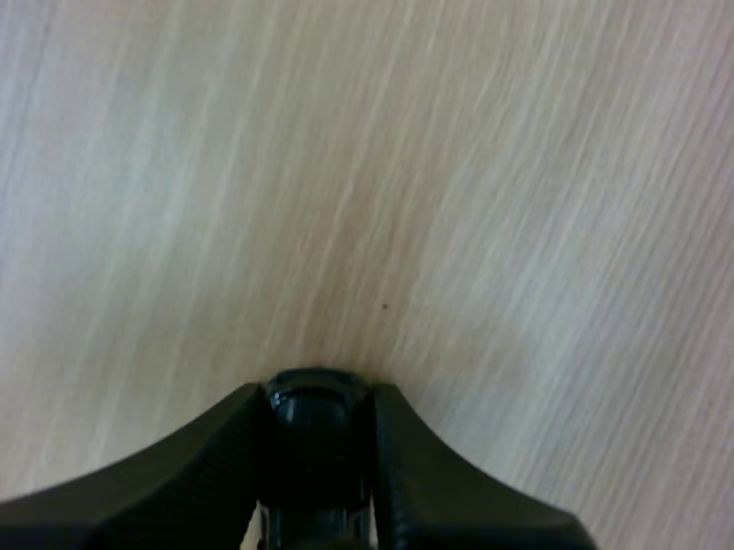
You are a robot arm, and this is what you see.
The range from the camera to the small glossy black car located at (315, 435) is 10.2 centimeters.
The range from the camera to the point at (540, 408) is 12.1 centimeters.
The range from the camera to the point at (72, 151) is 11.1 centimeters.
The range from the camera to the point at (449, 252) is 11.4 centimeters.
